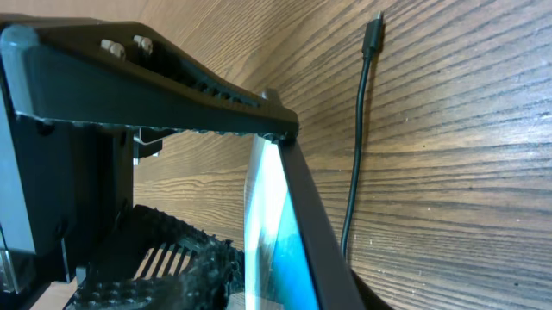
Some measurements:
**Using depth, how far is the spot at (335, 90) from the spot at (32, 34)? Round it. Write numbers in words.**
seven inches

**Using depth, how far is the spot at (215, 251) from the spot at (448, 224)? Round it. Write numbers in words.**
six inches

**Using depth, how far is the spot at (548, 195) from the spot at (255, 68)? Round it. Write numbers in words.**
ten inches

